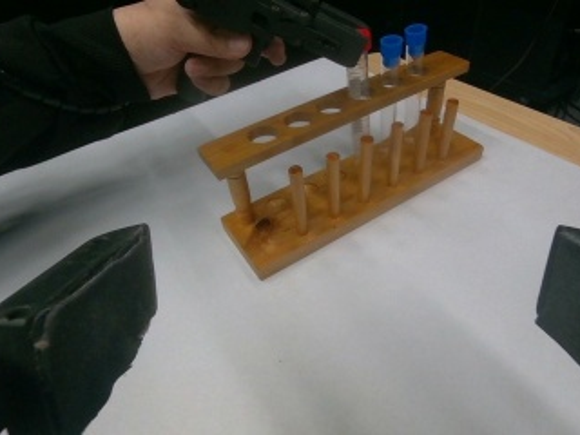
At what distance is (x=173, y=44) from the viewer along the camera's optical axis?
10.80 inches

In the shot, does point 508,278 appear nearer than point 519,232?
Yes

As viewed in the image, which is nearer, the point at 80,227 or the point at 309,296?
the point at 309,296

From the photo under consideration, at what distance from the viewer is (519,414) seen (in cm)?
20.5

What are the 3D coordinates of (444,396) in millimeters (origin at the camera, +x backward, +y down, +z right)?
(-217, 100, 87)

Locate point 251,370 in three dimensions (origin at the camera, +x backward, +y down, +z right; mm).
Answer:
(-243, 94, -24)

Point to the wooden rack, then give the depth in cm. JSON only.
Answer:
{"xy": [348, 182], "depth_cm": 34.1}

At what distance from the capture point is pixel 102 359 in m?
0.072

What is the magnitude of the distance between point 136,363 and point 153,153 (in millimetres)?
253

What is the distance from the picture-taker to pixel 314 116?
0.291 metres

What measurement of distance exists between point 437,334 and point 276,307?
10.7cm

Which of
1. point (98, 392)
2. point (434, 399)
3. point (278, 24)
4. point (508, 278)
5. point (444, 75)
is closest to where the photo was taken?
point (98, 392)

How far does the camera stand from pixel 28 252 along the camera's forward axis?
34.5 cm

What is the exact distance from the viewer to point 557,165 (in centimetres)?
34.7

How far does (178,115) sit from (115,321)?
0.462 metres

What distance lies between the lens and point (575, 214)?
302mm

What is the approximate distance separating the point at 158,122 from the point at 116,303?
0.453 m

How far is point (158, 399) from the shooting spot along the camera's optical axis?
237mm
